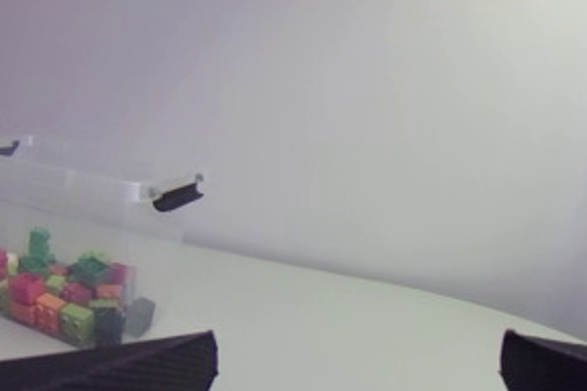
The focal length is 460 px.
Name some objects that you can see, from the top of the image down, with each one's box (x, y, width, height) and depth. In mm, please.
1. green cube: [26, 226, 29, 39]; 353 mm
2. green cube: [71, 253, 39, 36]; 360 mm
3. red cube: [8, 273, 37, 32]; 370 mm
4. orange cube: [35, 293, 32, 43]; 375 mm
5. green cube: [61, 303, 33, 43]; 376 mm

